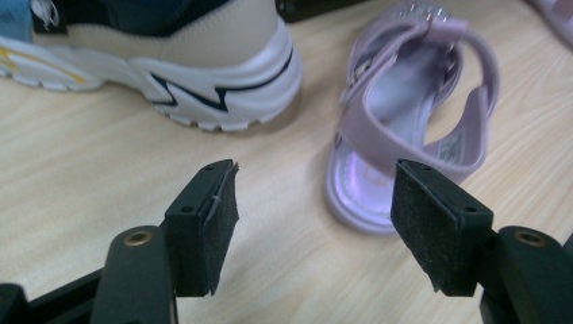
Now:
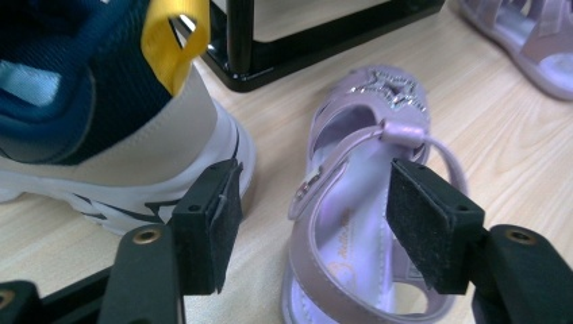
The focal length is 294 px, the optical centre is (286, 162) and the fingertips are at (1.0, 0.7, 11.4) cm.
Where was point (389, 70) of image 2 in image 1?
[428, 5]
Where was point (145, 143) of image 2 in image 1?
[229, 20]
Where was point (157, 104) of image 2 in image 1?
out of view
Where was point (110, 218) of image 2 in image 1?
[180, 103]
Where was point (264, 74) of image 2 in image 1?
[307, 9]
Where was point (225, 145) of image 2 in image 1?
[283, 46]
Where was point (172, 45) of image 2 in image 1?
out of view
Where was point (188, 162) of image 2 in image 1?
[256, 50]
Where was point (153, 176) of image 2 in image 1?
[227, 57]
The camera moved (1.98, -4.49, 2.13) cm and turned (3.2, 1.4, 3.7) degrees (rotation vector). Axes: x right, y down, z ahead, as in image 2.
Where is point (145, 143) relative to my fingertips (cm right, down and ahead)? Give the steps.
Same point in image 1: (229, 20)
Lens distortion: small
Without the rotation = (229, 20) rotated by (-3.2, -1.4, -3.7) degrees = (215, 43)
Parallax in y = 43 - 143 = -100 px
Pixels from centre = 43 - 162 = -119 px
Depth = (focal length * move down - pixels from centre * move ahead) / parallax = (294 * (-4.49) - (-119) * 2.13) / (-100) = (-1320.06 - (-253.47)) / (-100) = -1066.59 / (-100) = 10.7 cm
Right of the camera = (x - centre x) * depth / focal length = (145 - 286) * 10.7 / 294 = -5.1 cm
Down from the camera = (y - centre y) * depth / focal length = (143 - 162) * 10.7 / 294 = -0.7 cm
Offset = (right, down, depth) - fingertips = (-5.1, -0.7, 10.7) - (1.0, 0.7, 11.4) = (-6.1, -1.4, -0.7) cm
Between the fingers? no
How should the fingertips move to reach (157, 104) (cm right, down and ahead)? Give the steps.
Same point in image 1: out of view, so can't triangulate
Depth: about 10.0 cm
Right of the camera = (x - centre x) * depth / focal length = (157 - 286) * 10.0 / 294 = -4.4 cm
Down from the camera = (y - centre y) * depth / focal length = (104 - 162) * 10.0 / 294 = -2.0 cm
Offset = (right, down, depth) - fingertips = (-4.4, -2.0, 10.0) - (1.0, 0.7, 11.4) = (-5.4, -2.7, -1.4) cm
Between the fingers? no
